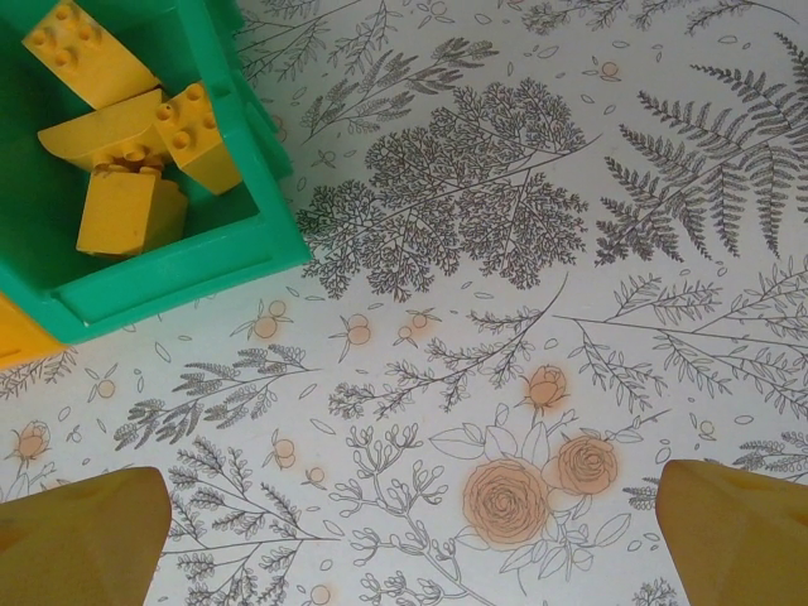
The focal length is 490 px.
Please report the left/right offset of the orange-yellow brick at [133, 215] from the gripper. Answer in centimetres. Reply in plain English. The off-center distance of the orange-yellow brick at [133, 215] from the gripper centerline is 12.5 centimetres to the left.
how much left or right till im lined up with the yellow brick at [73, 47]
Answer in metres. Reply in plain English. The off-center distance of the yellow brick at [73, 47] from the gripper centerline is 0.156 metres to the left.
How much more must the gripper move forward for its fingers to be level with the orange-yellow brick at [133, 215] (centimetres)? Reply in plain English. Looking down the gripper's axis, the fingertips are behind the orange-yellow brick at [133, 215] by 15.0 centimetres.
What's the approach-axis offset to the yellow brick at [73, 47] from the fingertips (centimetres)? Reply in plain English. For the fingertips to be even with the yellow brick at [73, 47], the arm must advance 18.9 centimetres.
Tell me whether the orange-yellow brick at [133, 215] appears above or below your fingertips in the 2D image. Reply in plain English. In the 2D image, the orange-yellow brick at [133, 215] is above the fingertips.
